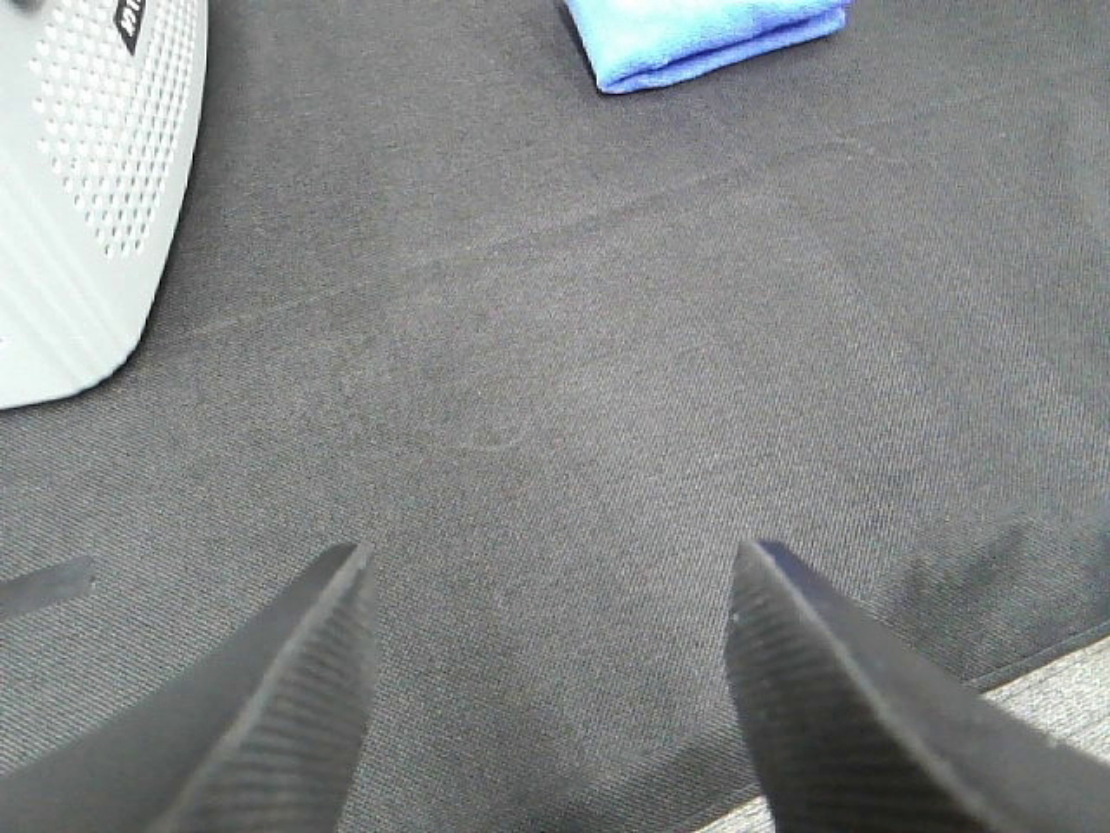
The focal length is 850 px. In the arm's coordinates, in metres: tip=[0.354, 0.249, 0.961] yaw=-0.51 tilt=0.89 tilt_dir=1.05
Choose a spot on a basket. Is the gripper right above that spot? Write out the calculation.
Basket: at (85, 191)
Spot straight below the gripper: (530, 773)
Offset right in the image ~ -0.185 m
Offset up in the image ~ 0.209 m
Image right, in the arm's axes = (cos(yaw), sin(yaw)) = (cos(-0.51), sin(-0.51)) = (0.873, -0.488)
Image up, in the arm's axes = (-sin(yaw), cos(yaw)) = (0.488, 0.873)
Move = offset right * image right + offset up * image up = -0.185 * (0.873, -0.488) + 0.209 * (0.488, 0.873) = (-0.060, 0.273) m
Target = tip + move = (0.354, 0.249) + (-0.060, 0.273) = (0.294, 0.522) m
Length of the move = sqrt((-0.060)**2 + 0.273**2) = 0.280 m
Lined up (within 0.02 m)? 0.280 >= 0.02, so no
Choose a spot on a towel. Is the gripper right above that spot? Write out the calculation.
Towel: at (703, 40)
Spot straight below the gripper: (530, 773)
Offset right in the image ~ 0.095 m
Offset up in the image ~ 0.383 m
Image right, in the arm's axes = (cos(yaw), sin(yaw)) = (cos(-0.51), sin(-0.51)) = (0.873, -0.488)
Image up, in the arm's axes = (-sin(yaw), cos(yaw)) = (0.488, 0.873)
Move = offset right * image right + offset up * image up = 0.095 * (0.873, -0.488) + 0.383 * (0.488, 0.873) = (0.270, 0.288) m
Target = tip + move = (0.354, 0.249) + (0.270, 0.288) = (0.624, 0.537) m
Length of the move = sqrt(0.270**2 + 0.288**2) = 0.395 m
Lined up (within 0.02 m)? 0.395 >= 0.02, so no
